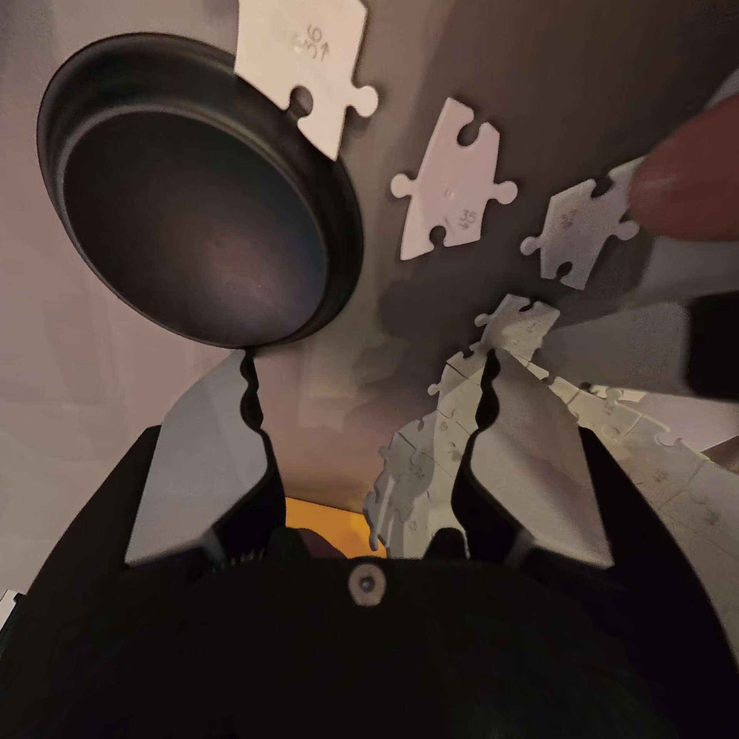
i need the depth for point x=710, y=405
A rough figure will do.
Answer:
17 centimeters or so.
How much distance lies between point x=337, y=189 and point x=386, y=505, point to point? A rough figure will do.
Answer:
About 13 centimeters apart.
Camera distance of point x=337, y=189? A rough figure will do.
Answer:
Around 9 centimeters.
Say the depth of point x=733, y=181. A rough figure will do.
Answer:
Close to 4 centimeters.
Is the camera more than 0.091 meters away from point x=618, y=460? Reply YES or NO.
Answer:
YES
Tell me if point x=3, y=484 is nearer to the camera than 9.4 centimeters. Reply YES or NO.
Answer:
NO
